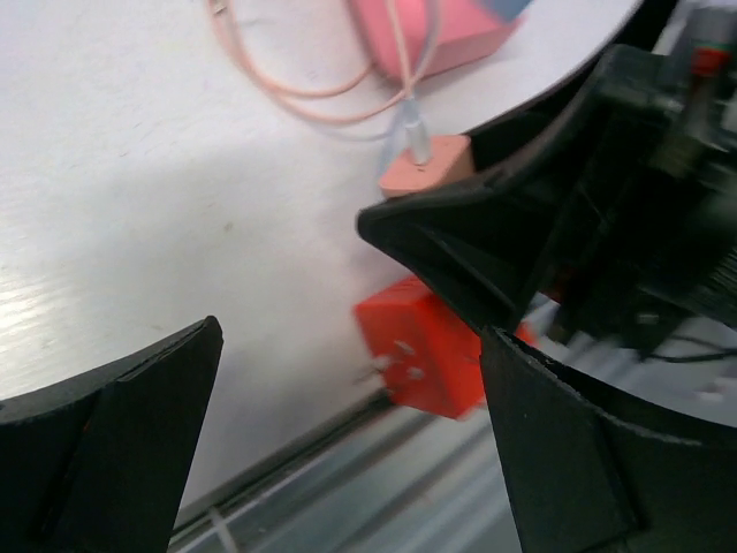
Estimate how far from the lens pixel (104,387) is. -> 8.9 cm
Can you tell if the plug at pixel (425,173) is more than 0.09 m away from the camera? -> yes
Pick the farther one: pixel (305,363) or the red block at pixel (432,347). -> pixel (305,363)
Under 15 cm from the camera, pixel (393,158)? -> no
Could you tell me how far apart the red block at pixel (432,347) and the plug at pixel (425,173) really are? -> 7.5 cm
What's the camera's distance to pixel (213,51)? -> 24.0 cm
